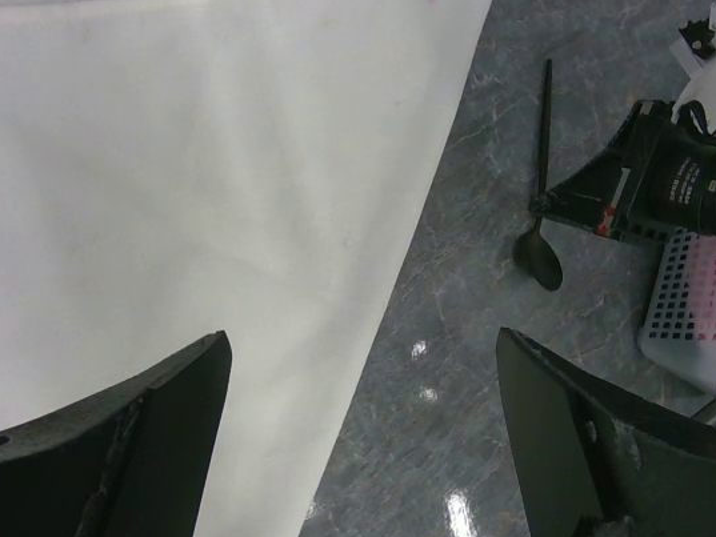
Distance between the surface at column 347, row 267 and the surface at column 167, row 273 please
about 11.9 cm
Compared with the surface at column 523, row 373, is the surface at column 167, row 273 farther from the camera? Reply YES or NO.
YES
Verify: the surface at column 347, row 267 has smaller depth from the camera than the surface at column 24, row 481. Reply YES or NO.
NO
